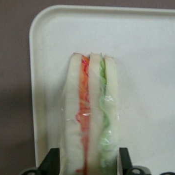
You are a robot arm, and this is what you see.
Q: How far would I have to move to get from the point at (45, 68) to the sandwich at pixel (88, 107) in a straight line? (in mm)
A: 89 millimetres
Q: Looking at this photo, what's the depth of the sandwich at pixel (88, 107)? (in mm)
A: 164 millimetres
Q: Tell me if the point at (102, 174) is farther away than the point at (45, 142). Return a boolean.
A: false
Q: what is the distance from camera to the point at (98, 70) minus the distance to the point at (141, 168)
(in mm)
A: 60 millimetres
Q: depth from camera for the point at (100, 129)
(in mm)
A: 159 millimetres
